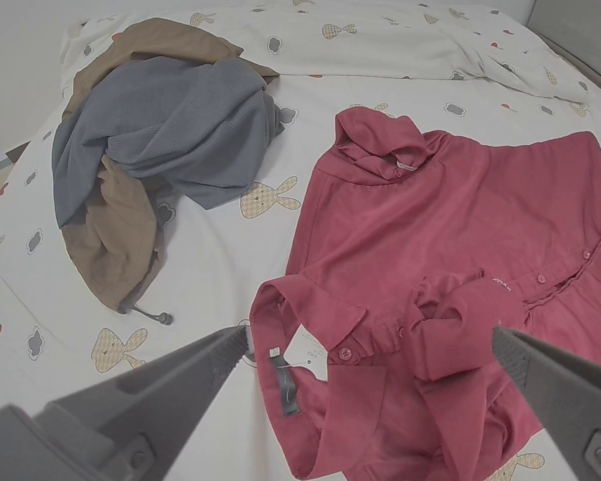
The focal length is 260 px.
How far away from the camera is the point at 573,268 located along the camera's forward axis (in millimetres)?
214

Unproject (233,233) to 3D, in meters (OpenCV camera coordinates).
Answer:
(-0.083, -0.008, 0.324)

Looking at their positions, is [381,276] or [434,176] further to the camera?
[434,176]

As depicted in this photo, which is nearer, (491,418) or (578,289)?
(491,418)

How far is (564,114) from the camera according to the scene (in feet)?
1.229

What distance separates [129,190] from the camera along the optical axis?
0.291m

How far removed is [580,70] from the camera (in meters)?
0.513

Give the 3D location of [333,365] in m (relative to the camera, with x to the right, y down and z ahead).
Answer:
(0.025, 0.111, 0.222)

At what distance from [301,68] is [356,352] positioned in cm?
57.7

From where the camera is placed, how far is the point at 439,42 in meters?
0.430

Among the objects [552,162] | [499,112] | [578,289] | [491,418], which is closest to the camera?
[491,418]

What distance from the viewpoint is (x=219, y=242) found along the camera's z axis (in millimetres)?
319

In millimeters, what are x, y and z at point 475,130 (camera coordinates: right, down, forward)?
(313, -197, 373)

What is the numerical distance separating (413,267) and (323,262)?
0.096 metres

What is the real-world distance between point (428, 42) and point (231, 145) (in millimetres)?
507

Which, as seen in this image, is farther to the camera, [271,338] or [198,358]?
[271,338]

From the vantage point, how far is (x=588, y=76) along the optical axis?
485 mm

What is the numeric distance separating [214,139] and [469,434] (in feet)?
1.237

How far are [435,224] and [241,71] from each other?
1.086ft

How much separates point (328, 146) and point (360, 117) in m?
0.081

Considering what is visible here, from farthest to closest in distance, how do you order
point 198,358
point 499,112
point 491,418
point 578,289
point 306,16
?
point 306,16 → point 499,112 → point 578,289 → point 491,418 → point 198,358

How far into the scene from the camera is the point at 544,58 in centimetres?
41.5

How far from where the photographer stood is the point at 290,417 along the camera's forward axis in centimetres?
20.5
